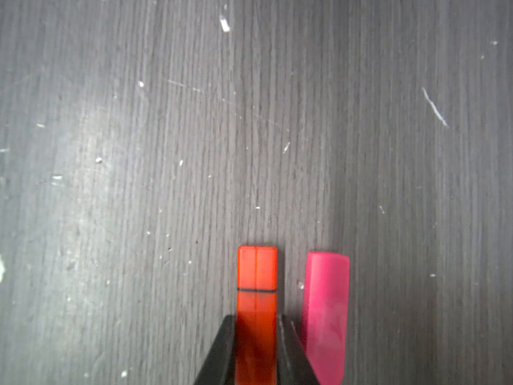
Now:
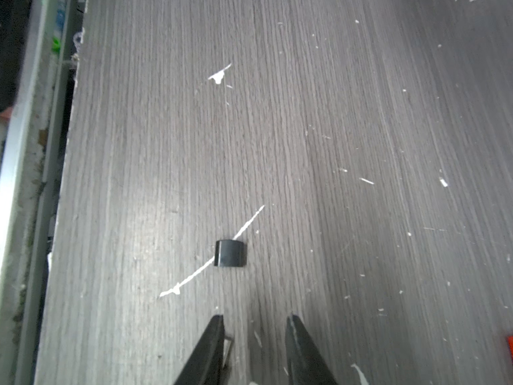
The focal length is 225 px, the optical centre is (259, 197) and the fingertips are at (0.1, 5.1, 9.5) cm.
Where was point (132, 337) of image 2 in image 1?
out of view
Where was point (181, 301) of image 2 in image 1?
out of view
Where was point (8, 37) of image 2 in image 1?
out of view
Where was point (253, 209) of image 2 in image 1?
out of view
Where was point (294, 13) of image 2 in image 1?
out of view
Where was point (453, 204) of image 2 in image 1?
[229, 58]
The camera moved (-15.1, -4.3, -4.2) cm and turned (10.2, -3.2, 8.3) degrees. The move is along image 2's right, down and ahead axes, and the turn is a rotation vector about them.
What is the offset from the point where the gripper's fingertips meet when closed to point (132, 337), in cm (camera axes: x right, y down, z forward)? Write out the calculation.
Same point in image 1: out of view, so can't triangulate
Estimated depth ≈ 12.4 cm
Right of the camera ≈ -7.0 cm
Down from the camera ≈ 7.2 cm
From the fingertips = (right, down, depth) - fingertips = (-7.0, 7.2, 12.4) - (0.1, 5.1, 9.5) = (-7.1, 2.1, 2.9) cm
Between the fingers? no
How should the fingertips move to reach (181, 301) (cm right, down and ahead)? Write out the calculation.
Same point in image 1: out of view, so can't triangulate
Estimated depth ≈ 13.0 cm
Right of the camera ≈ -4.5 cm
Down from the camera ≈ 5.6 cm
From the fingertips = (right, down, depth) - fingertips = (-4.5, 5.6, 13.0) - (0.1, 5.1, 9.5) = (-4.6, 0.5, 3.5) cm
Between the fingers? no
